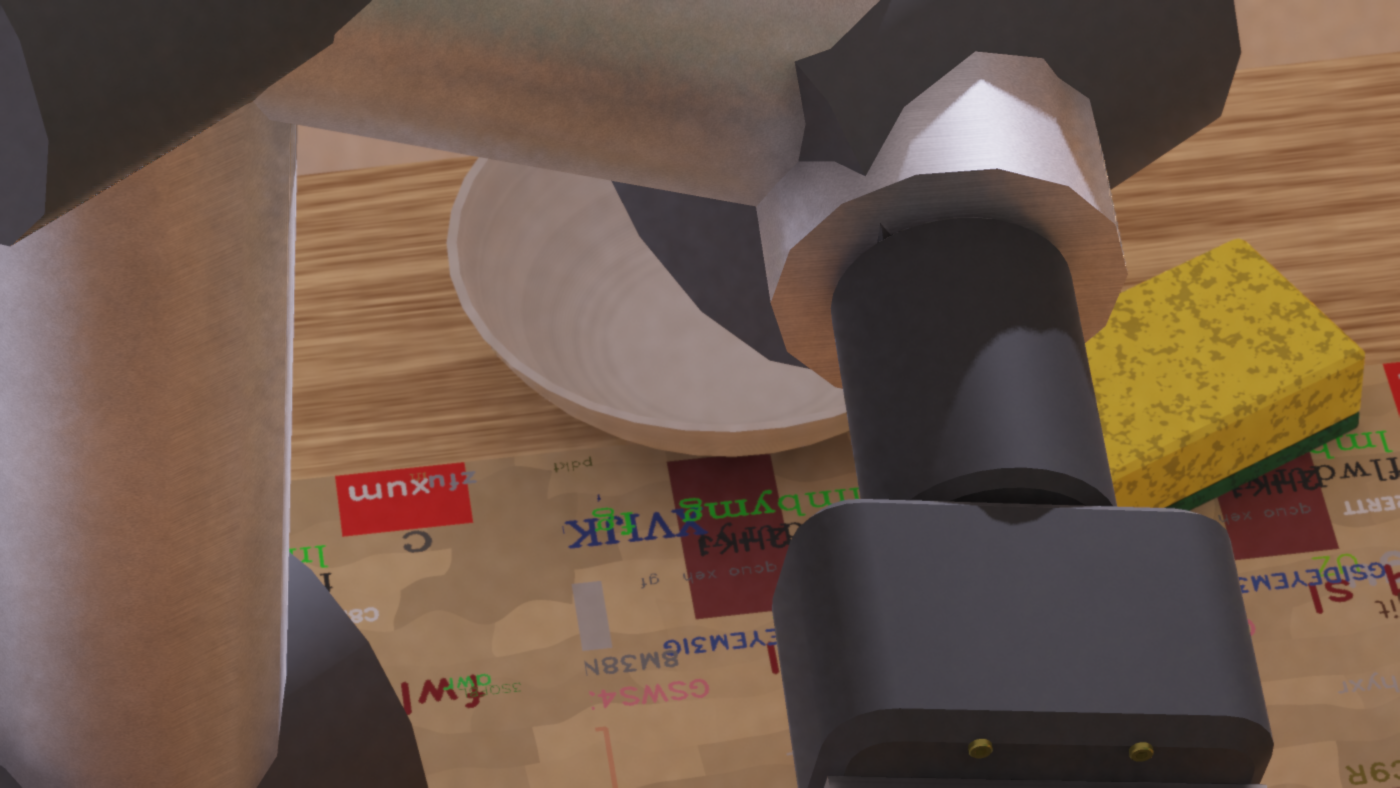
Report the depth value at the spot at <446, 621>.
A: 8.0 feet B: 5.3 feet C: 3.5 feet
B
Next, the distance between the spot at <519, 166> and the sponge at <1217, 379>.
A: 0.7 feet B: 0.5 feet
A
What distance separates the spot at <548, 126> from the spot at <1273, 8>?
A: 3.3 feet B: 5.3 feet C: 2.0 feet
A
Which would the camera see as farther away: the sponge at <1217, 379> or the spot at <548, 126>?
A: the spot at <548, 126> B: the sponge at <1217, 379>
B
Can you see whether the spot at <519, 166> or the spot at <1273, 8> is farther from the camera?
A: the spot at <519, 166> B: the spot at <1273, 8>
B
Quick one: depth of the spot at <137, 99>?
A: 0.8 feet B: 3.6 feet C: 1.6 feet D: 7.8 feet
B
